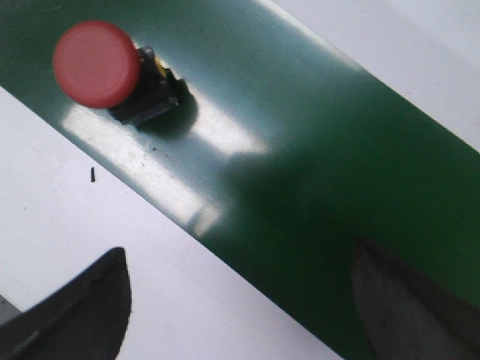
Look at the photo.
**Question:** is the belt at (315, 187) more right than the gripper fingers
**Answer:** Yes.

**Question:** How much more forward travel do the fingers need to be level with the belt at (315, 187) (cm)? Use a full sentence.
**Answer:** The belt at (315, 187) lies ahead of the gripper tips, along the gripper axis, by 11.4 cm.

